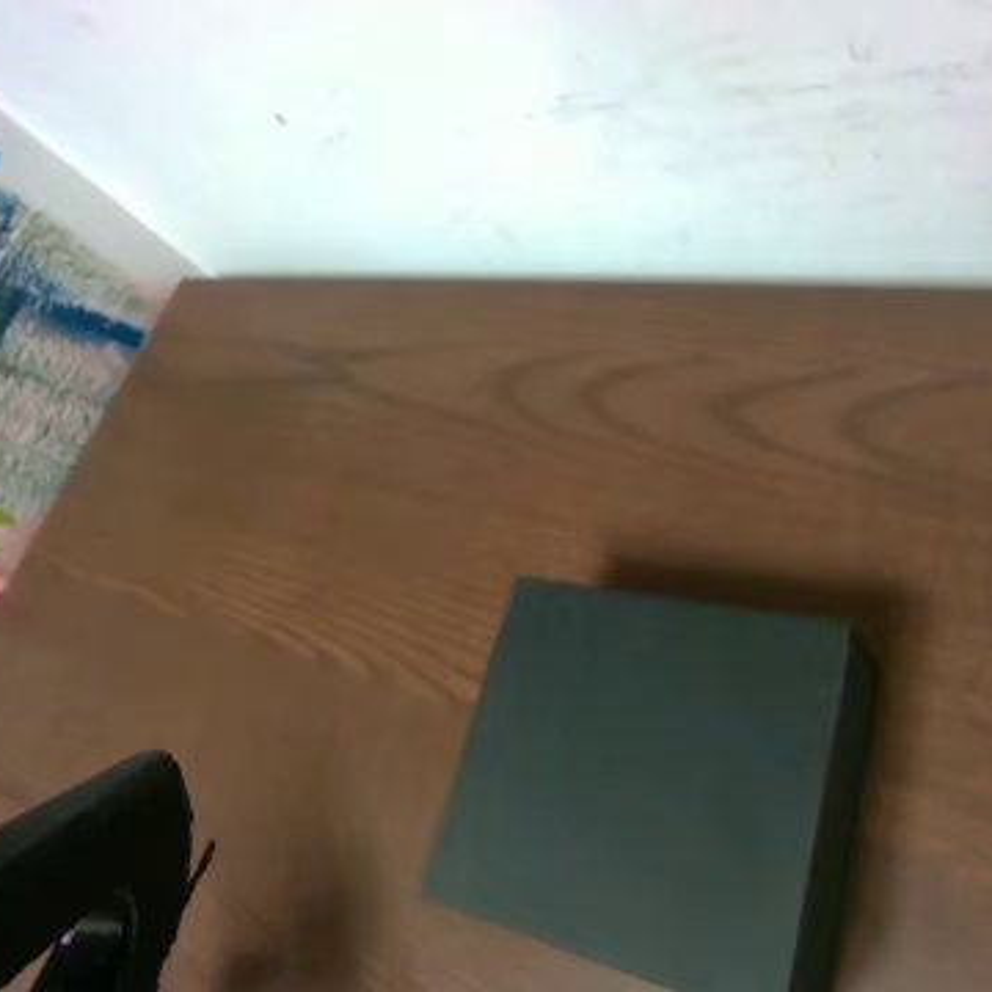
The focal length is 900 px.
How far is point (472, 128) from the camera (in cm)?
66.2
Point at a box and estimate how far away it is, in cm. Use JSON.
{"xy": [621, 896], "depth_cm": 42.8}
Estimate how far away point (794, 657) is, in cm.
44.1
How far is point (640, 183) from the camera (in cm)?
65.2
